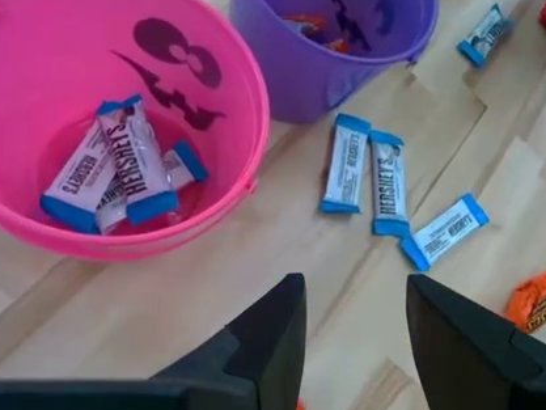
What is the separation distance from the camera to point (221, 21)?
0.771 feet

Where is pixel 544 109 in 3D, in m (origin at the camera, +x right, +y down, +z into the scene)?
(0.312, -0.111, 0.458)

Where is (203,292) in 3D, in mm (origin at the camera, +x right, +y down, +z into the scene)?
(-48, 62, 303)

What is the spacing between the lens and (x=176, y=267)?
0.30 m

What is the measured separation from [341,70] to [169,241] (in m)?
0.15

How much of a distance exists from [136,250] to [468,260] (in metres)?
0.30

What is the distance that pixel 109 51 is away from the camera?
0.27 metres

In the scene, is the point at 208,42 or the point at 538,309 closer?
the point at 208,42

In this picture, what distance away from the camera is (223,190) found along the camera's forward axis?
0.926 ft

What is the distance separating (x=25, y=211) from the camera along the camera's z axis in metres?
0.28

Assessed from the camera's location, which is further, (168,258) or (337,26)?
(337,26)

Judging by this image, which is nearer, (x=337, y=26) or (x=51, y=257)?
(x=51, y=257)

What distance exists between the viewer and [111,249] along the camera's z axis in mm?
193

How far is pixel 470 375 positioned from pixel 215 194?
249mm

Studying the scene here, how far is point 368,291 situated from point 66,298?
8.45 inches

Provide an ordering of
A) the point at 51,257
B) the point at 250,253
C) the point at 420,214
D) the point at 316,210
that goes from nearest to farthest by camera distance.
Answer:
the point at 51,257
the point at 250,253
the point at 316,210
the point at 420,214

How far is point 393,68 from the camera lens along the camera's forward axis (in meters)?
0.41

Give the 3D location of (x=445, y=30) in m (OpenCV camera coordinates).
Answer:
(0.188, -0.190, 0.448)

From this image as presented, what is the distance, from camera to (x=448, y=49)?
1.449ft

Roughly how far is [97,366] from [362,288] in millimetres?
194

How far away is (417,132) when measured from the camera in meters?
0.40

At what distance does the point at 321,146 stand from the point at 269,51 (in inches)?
4.33

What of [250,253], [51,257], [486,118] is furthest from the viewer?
[486,118]
